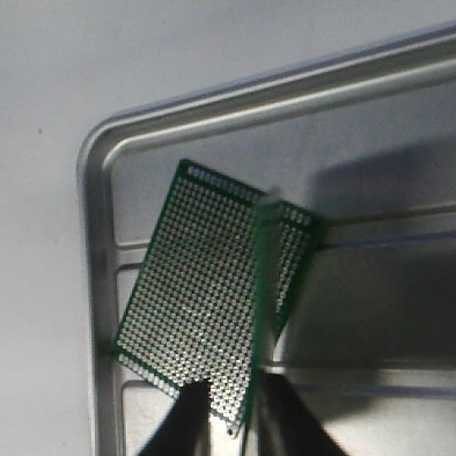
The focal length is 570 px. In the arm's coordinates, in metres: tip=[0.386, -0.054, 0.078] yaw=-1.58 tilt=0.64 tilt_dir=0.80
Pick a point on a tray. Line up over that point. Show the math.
Tray: pixel (439, 342)
Where the gripper would land: (343, 378)
Gap right in the image ~ 0.029 m
Gap up in the image ~ 0.011 m
Image right, in the arm's axes = (cos(yaw), sin(yaw)) = (cos(-1.58), sin(-1.58)) = (-0.009, -1.000)
Image up, in the arm's axes = (-sin(yaw), cos(yaw)) = (1.000, -0.009)
Move = gap right * image right + gap up * image up = 0.029 * (-0.009, -1.000) + 0.011 * (1.000, -0.009) = (0.011, -0.029) m
Goal = tip + move = (0.386, -0.054) + (0.011, -0.029) = (0.397, -0.083) m
Distance to move = sqrt(0.011**2 + (-0.029)**2) = 0.031 m
Lined up to begin with (within 0.02 m)? 0.031 >= 0.02, so no
